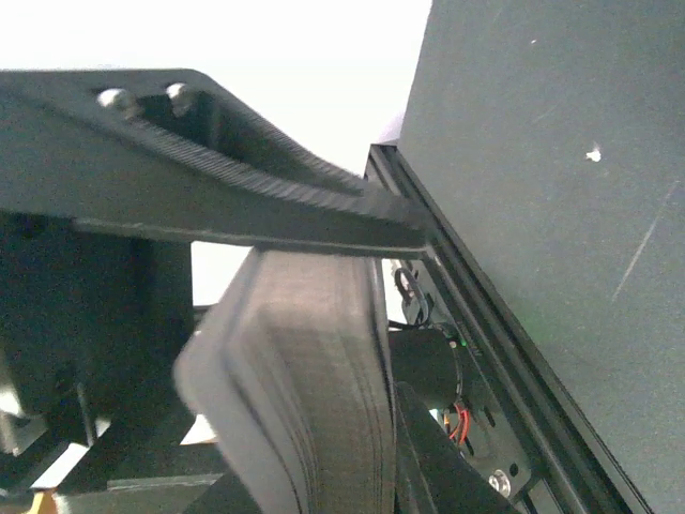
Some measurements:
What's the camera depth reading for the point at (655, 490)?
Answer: ~18.1 centimetres
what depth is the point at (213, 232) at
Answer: ~7.3 centimetres
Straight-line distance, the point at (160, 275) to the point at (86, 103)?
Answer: ~5.6 centimetres
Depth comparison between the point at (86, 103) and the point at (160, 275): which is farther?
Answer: the point at (160, 275)
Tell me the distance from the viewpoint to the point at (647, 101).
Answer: ~18.2 centimetres
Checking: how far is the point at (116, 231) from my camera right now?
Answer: ~7.2 centimetres
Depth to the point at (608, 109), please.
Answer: ~20.1 centimetres
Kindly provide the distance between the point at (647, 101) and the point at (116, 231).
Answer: ~21.6 centimetres
